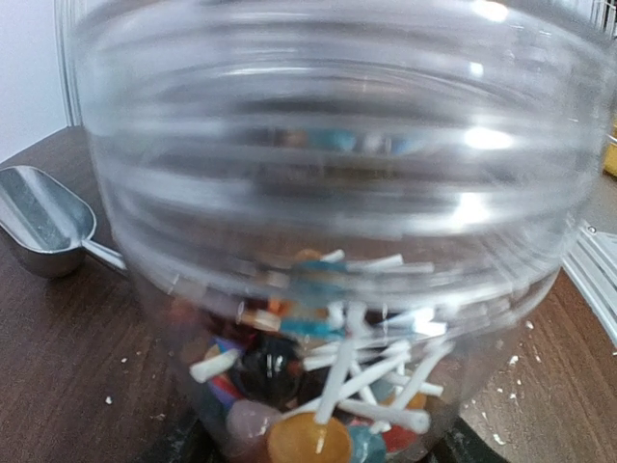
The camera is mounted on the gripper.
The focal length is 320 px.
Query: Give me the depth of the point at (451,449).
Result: Roughly 2.4 inches.
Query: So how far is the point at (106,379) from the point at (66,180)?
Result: Roughly 10.6 inches.
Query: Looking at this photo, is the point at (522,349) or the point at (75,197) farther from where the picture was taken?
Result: The point at (75,197).
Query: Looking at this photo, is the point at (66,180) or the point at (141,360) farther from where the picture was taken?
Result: The point at (66,180).
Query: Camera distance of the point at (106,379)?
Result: Roughly 4.5 inches.
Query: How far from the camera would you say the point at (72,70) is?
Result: Roughly 18.3 inches.
